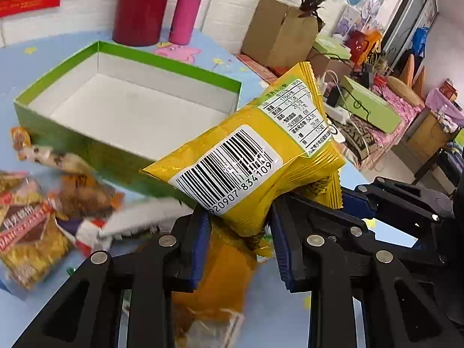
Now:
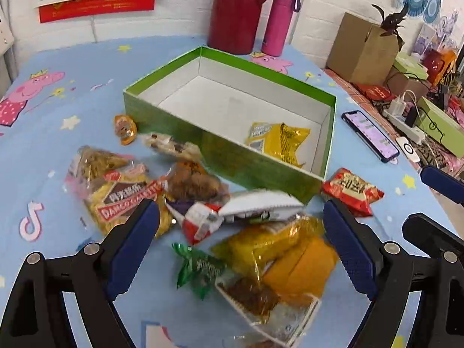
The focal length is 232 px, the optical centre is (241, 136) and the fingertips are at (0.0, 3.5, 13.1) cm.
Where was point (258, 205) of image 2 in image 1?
[143, 219]
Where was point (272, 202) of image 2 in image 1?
[160, 214]
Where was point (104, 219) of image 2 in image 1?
[1, 250]
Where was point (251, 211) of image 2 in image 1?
[136, 228]
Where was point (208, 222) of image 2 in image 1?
[99, 242]
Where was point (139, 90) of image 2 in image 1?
[30, 98]
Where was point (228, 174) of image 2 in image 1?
[124, 182]
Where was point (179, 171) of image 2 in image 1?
[65, 186]
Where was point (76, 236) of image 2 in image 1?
out of view
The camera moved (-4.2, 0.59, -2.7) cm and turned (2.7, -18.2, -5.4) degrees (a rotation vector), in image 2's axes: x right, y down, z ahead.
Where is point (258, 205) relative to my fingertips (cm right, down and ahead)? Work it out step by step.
Same point in image 1: (143, 219)
Lens distortion: too large to triangulate
Estimated depth ≈ 19.9 cm
Right of the camera ≈ 1.5 cm
Down from the camera ≈ 6.1 cm
From the fingertips = (right, down, depth) - fingertips = (1.5, 6.1, 19.9) - (0.0, 3.5, 13.1) = (1.5, 2.6, 6.8) cm
Between the fingers? no
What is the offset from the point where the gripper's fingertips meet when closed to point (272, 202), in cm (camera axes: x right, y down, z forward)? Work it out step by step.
Same point in image 1: (160, 214)
Lens distortion: too large to triangulate
Estimated depth ≈ 20.1 cm
Right of the camera ≈ 2.8 cm
Down from the camera ≈ 5.9 cm
From the fingertips = (right, down, depth) - fingertips = (2.8, 5.9, 20.1) - (0.0, 3.5, 13.1) = (2.8, 2.4, 7.0) cm
Between the fingers? no
